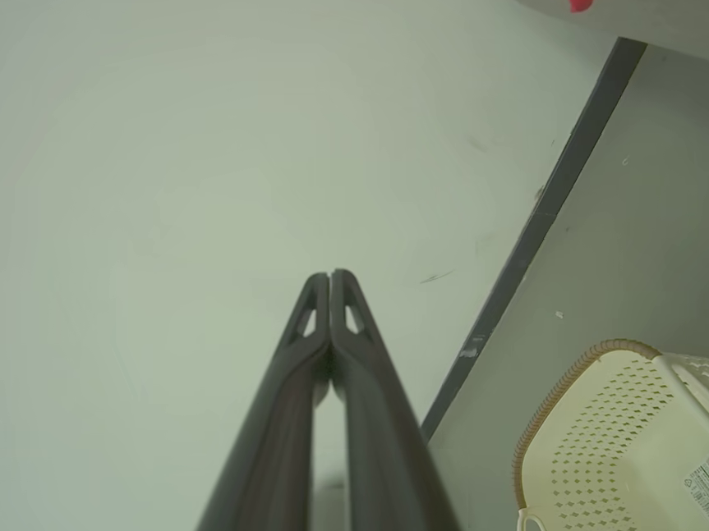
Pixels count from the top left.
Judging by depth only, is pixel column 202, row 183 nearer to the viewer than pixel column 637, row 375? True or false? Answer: false
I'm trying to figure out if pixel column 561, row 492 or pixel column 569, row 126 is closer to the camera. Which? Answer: The closer one is pixel column 561, row 492.
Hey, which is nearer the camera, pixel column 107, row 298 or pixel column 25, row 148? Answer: Pixel column 25, row 148 is nearer the lens.
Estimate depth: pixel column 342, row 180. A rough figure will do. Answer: 604 millimetres.
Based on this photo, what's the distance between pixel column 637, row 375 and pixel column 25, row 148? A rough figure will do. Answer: About 748 millimetres.
